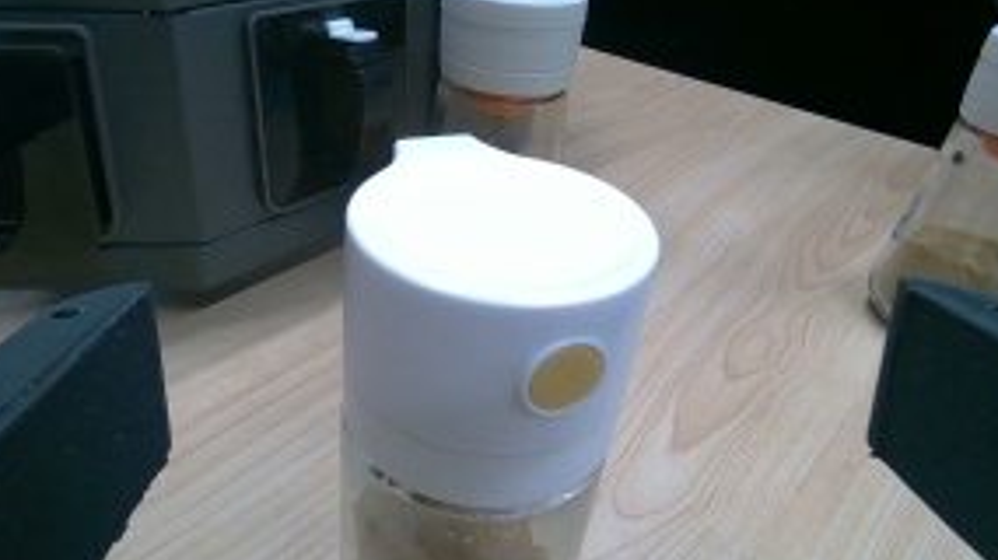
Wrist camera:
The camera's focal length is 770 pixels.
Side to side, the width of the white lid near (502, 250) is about 5.8 centimeters.
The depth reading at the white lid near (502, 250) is 14.4 centimeters.
